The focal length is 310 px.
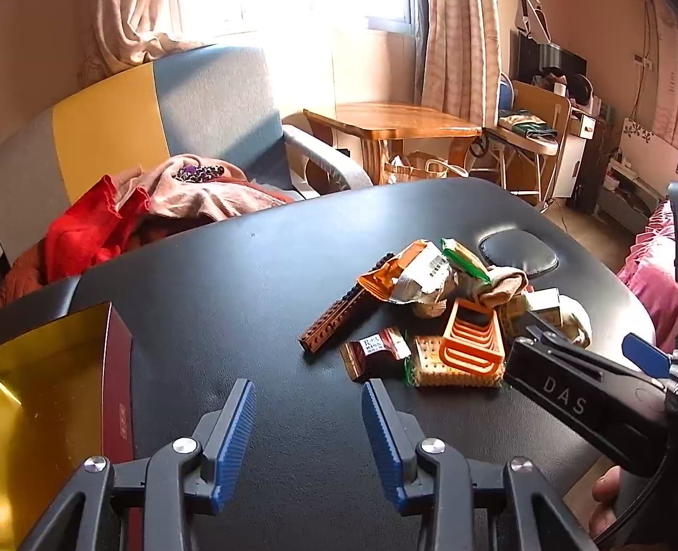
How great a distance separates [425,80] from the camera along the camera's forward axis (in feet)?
4.188

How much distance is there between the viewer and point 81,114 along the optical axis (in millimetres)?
623

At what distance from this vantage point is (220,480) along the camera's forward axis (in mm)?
64

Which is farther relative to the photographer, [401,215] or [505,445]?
[401,215]

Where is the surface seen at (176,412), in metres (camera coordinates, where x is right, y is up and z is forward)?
(-0.148, -0.125, 0.236)

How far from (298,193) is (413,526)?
0.976 meters

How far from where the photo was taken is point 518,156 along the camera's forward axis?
5.297 feet

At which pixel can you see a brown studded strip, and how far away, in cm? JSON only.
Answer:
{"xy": [340, 319], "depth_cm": 30.6}

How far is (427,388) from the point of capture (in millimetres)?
263

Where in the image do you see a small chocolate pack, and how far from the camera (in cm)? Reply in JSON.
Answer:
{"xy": [375, 349], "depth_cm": 27.2}

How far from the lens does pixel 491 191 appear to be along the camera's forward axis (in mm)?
609

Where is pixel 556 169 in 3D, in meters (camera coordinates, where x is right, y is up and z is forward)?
(1.371, 0.691, 1.513)

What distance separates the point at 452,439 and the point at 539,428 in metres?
0.095

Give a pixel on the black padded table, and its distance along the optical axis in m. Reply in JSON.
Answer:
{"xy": [233, 284], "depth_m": 0.374}

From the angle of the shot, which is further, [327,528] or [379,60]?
[379,60]

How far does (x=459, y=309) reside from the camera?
32.2 centimetres

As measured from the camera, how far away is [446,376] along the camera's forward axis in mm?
254

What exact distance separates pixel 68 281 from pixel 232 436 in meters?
0.539

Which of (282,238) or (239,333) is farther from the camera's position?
(282,238)

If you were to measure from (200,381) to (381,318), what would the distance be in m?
0.199

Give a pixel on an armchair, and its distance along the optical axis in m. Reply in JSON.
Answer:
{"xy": [112, 122], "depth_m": 0.685}
